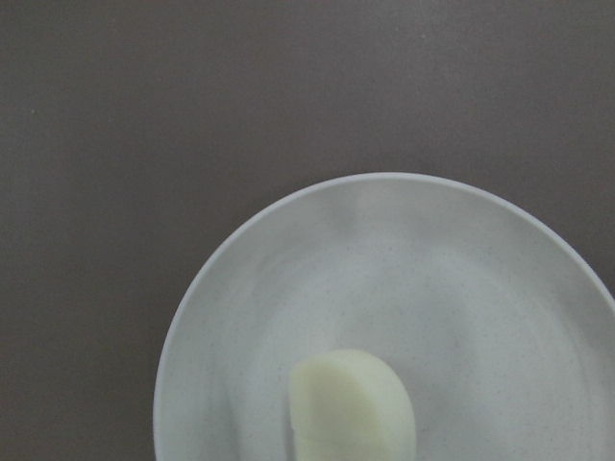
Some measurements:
[request] Which is at less depth: the surface at [133, 258] or the surface at [183, 362]?
[reply] The surface at [183, 362]
[request] So how far away from us is the surface at [536, 111] in this picture?
[reply] About 8.7 inches
[request] how far between the surface at [183, 362] and the surface at [244, 214]
[reply] About 3.1 inches
[request] In this picture, how far from the camera is the surface at [296, 120]?
[reply] About 9.3 inches
[request] For the log: distance between the surface at [296, 120] and the surface at [536, 111]?
[reply] About 4.8 inches
[request] What's the camera's distance to the surface at [596, 77]?
[reply] About 8.7 inches
